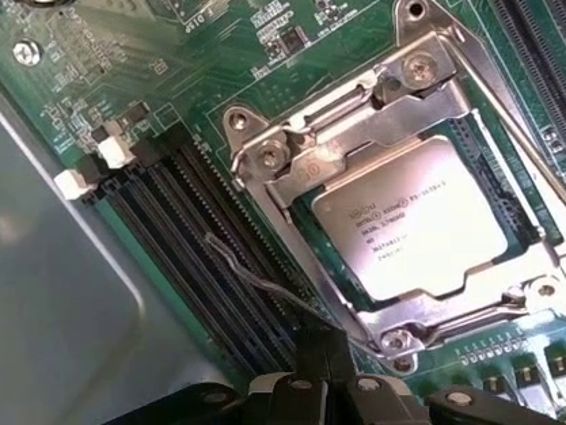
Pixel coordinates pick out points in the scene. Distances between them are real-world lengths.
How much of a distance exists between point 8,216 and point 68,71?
0.047 metres

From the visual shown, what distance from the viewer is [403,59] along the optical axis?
12.9cm

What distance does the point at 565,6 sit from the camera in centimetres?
11.8

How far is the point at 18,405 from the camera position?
5.28 inches

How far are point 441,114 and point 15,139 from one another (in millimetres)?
129

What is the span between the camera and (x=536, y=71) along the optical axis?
12.3 centimetres

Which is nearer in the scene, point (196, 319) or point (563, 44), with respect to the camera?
point (563, 44)

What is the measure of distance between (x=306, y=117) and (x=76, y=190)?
71 millimetres

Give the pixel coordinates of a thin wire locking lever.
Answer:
(257,283)

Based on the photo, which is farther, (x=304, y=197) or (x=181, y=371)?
(x=181, y=371)

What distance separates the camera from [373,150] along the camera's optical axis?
14.0 cm

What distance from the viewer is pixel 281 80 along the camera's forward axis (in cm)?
14.5

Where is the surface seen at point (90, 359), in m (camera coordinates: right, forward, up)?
(-0.057, 0.158, -0.043)

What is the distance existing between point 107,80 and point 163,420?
0.339 feet

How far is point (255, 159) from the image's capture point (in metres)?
0.151

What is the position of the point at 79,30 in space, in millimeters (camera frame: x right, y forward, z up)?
(-59, 153, 53)

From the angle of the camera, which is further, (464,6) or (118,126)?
(118,126)

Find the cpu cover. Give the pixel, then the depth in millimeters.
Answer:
(291, 155), 148 millimeters

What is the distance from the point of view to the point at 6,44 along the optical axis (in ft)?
0.528
